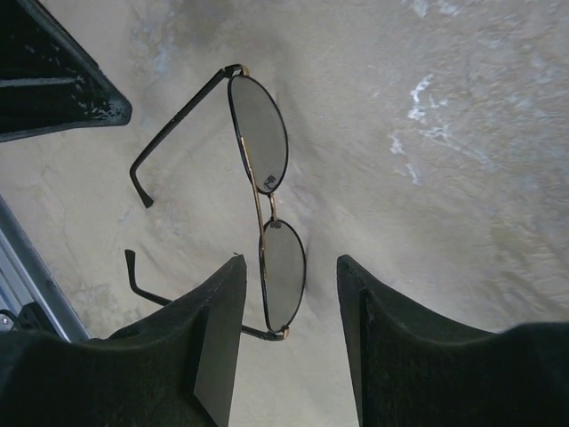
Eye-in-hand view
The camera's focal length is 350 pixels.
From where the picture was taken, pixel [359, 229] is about 19.7 centimetres away.
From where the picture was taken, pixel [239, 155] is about 22.5 centimetres away.
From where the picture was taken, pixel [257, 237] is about 23.0 centimetres away.
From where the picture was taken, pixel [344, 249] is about 20.3 centimetres away.
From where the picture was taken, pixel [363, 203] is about 19.3 centimetres away.
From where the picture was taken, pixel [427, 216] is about 17.9 centimetres away.
